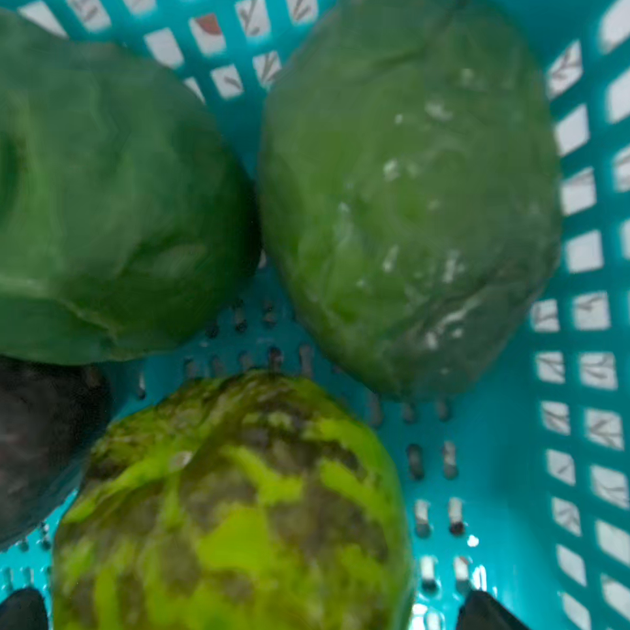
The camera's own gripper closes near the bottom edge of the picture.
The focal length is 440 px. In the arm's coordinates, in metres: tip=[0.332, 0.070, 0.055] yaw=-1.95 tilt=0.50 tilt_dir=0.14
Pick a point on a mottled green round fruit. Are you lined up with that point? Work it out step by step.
Mottled green round fruit: pixel (226, 569)
Where the gripper would land: (254, 621)
Gap right in the picture ≈ 0.002 m
Gap up in the picture ≈ 0.022 m
Picture right, in the arm's axes = (cos(yaw), sin(yaw)) = (cos(-1.95), sin(-1.95)) = (-0.370, -0.929)
Picture up, in the arm's axes = (-sin(yaw), cos(yaw)) = (0.929, -0.370)
Move = gap right × picture right + gap up × picture up = 0.002 × (-0.370, -0.929) + 0.022 × (0.929, -0.370) = (0.020, -0.010) m
New position = tip + move = (0.332, 0.070) + (0.020, -0.010) = (0.352, 0.060) m
Distance to move = √(0.020² + (-0.010)²) = 0.022 m
Lined up (within 0.02 m)? 0.022 ≥ 0.02, so no
